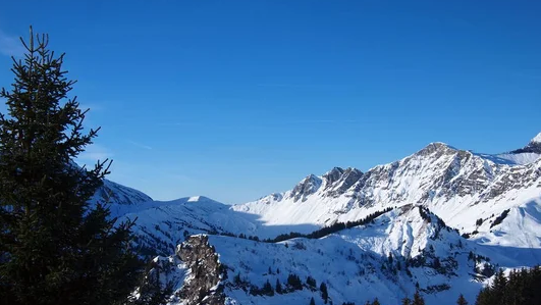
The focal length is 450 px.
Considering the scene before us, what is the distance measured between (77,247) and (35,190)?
193cm

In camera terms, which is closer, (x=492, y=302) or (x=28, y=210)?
(x=28, y=210)

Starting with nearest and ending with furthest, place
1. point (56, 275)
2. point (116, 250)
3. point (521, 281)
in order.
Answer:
point (56, 275) < point (116, 250) < point (521, 281)

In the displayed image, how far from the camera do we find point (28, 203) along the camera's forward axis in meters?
12.0

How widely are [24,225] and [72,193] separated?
187 cm

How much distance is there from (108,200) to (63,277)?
2807 mm

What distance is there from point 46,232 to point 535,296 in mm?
54255

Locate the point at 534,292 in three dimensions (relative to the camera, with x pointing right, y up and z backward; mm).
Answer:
(29183, -15452, -50664)

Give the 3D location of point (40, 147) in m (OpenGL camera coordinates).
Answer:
(-6.28, 0.14, -12.27)

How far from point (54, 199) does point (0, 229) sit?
1542 millimetres

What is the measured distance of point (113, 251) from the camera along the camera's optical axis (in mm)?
12456

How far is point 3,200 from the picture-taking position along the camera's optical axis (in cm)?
1192

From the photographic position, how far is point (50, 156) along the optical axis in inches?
487

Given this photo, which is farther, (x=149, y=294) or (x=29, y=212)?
(x=149, y=294)

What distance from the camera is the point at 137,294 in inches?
604

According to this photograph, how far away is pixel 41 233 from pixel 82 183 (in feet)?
7.42

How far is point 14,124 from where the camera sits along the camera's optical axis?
1232 centimetres

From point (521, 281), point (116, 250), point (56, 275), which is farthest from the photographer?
point (521, 281)

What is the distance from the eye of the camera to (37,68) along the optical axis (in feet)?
41.8

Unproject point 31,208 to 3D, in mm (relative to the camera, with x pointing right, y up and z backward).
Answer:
(-6360, -1489, -11932)

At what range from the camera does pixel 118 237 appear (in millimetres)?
12905

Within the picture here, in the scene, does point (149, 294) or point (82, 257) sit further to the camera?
point (149, 294)

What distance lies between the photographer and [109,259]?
12.2 metres
